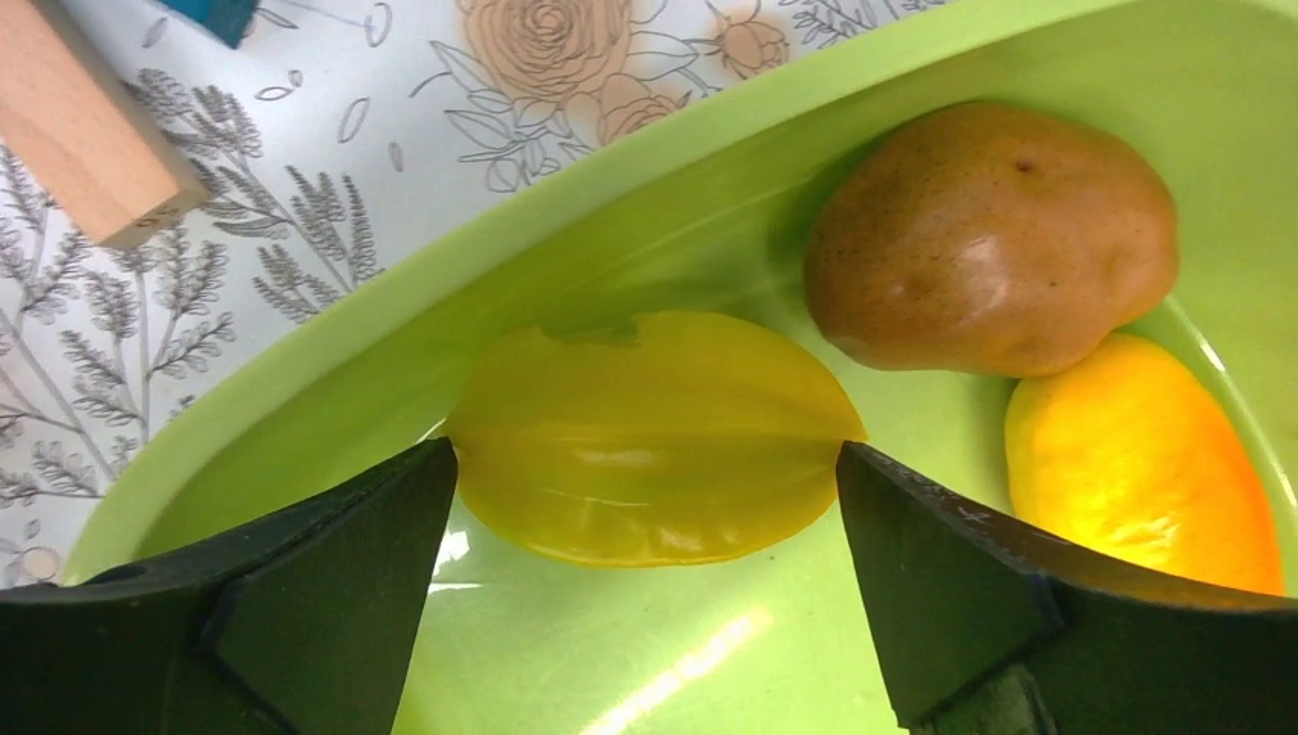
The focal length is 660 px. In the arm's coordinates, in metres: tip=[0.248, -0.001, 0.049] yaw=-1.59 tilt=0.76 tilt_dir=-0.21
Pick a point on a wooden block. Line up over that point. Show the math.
Wooden block: at (84, 138)
Spot straight below the gripper: (642, 457)
Error right in the image ≈ -0.122 m
Error up in the image ≈ 0.071 m
Image right, in the arm's axes = (cos(yaw), sin(yaw)) = (cos(-1.59), sin(-1.59)) = (-0.019, -1.000)
Image up, in the arm's axes = (-sin(yaw), cos(yaw)) = (1.000, -0.019)
Move = error right * image right + error up * image up = -0.122 * (-0.019, -1.000) + 0.071 * (1.000, -0.019) = (0.073, 0.121) m
Target = tip + move = (0.248, -0.001) + (0.073, 0.121) = (0.321, 0.120) m
Distance to move = sqrt(0.073^2 + 0.121^2) = 0.141 m
Lined up before moving (within 0.02 m)? 0.141 >= 0.02, so no
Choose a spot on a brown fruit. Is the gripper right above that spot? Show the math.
Brown fruit: at (995, 238)
Spot straight below the gripper: (642, 457)
Error right in the image ≈ 0.076 m
Error up in the image ≈ 0.049 m
Image right, in the arm's axes = (cos(yaw), sin(yaw)) = (cos(-1.59), sin(-1.59)) = (-0.019, -1.000)
Image up, in the arm's axes = (-sin(yaw), cos(yaw)) = (1.000, -0.019)
Move = error right * image right + error up * image up = 0.076 * (-0.019, -1.000) + 0.049 * (1.000, -0.019) = (0.048, -0.077) m
Target = tip + move = (0.248, -0.001) + (0.048, -0.077) = (0.296, -0.078) m
Distance to move = sqrt(0.048^2 + (-0.077)^2) = 0.091 m
Lined up (within 0.02 m)? 0.091 >= 0.02, so no
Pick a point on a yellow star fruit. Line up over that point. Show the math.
Yellow star fruit: at (649, 435)
Spot straight below the gripper: (642, 457)
Error right in the image ≈ 0.000 m
Error up in the image ≈ 0.007 m
Image right, in the arm's axes = (cos(yaw), sin(yaw)) = (cos(-1.59), sin(-1.59)) = (-0.019, -1.000)
Image up, in the arm's axes = (-sin(yaw), cos(yaw)) = (1.000, -0.019)
Move = error right * image right + error up * image up = 0.000 * (-0.019, -1.000) + 0.007 * (1.000, -0.019) = (0.007, 0.000) m
Target = tip + move = (0.248, -0.001) + (0.007, 0.000) = (0.255, -0.001) m
Distance to move = sqrt(0.007^2 + 0.000^2) = 0.007 m
Lined up before moving (within 0.02 m)? 0.007 < 0.02, so yes
